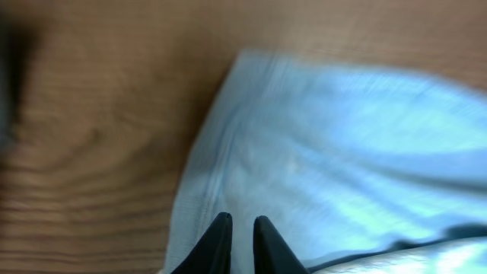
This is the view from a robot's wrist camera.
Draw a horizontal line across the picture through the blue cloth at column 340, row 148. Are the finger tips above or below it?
The finger tips appear below the blue cloth at column 340, row 148 in the picture.

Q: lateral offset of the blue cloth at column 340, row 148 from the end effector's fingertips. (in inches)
2 inches right to line up with the blue cloth at column 340, row 148.

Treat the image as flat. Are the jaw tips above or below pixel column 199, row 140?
In the image, the jaw tips are below pixel column 199, row 140.

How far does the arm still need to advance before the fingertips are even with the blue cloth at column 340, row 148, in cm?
Estimated 4 centimetres.

